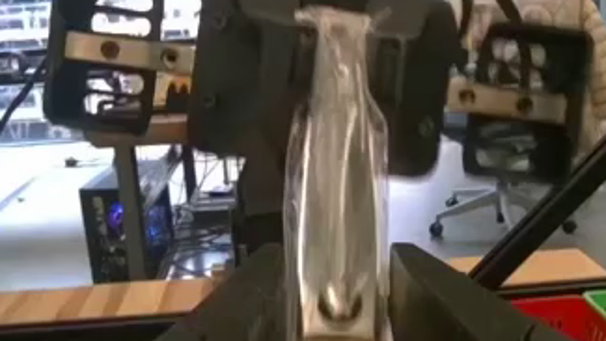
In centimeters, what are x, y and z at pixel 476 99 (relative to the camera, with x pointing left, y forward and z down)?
(-6.1, 21.5, -2.5)

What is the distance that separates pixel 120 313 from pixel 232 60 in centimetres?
51.9

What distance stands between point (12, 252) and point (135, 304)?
2575mm

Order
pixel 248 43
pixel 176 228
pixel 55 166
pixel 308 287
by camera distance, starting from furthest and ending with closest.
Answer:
pixel 55 166 > pixel 176 228 > pixel 248 43 > pixel 308 287

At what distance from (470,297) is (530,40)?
15.8 cm

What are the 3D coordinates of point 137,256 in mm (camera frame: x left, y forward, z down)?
(532, 1923, 274)

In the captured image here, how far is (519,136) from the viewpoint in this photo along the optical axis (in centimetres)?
22.1

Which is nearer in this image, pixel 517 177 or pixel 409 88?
pixel 409 88

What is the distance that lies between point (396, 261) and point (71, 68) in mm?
149

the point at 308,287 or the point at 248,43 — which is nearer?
the point at 308,287

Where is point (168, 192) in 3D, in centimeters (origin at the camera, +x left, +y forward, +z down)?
(61.6, 275.4, 10.2)

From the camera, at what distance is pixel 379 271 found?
10.5 cm

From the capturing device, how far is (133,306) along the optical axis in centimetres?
65.0

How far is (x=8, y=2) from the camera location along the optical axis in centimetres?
418.8

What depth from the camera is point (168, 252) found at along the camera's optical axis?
2473 mm

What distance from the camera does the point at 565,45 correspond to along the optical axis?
21.6 cm

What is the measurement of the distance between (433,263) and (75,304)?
0.642 meters

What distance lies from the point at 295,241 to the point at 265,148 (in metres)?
0.072

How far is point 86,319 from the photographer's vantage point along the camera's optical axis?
1.959ft

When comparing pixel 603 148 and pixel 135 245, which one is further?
pixel 135 245

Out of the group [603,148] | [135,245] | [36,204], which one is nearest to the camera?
[603,148]

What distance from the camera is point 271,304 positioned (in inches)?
3.14

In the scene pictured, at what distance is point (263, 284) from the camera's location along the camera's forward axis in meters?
0.086
